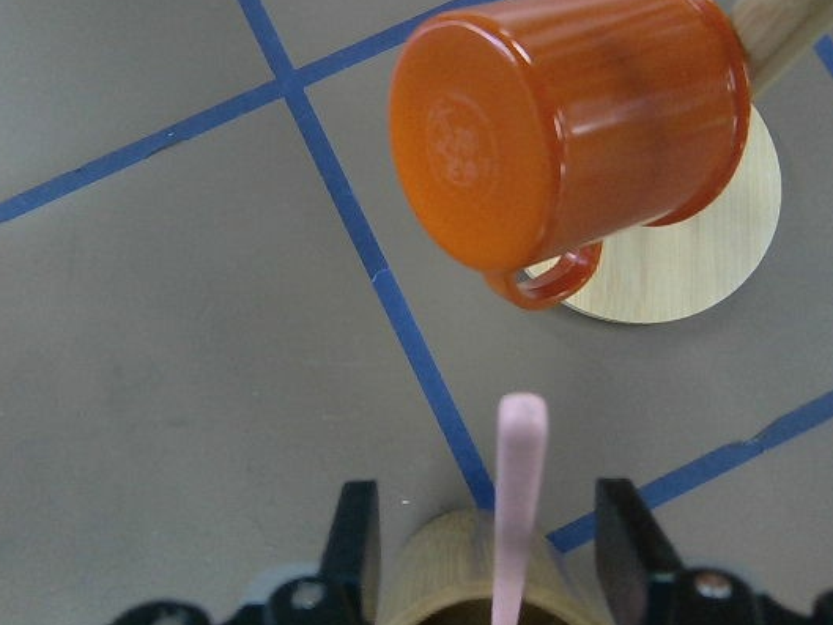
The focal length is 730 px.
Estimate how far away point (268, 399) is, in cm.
32.0
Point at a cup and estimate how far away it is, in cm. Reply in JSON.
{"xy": [436, 594], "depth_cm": 19.0}
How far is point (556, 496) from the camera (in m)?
0.310
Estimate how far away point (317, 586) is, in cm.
11.2
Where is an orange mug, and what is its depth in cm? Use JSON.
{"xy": [566, 118], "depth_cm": 16.1}
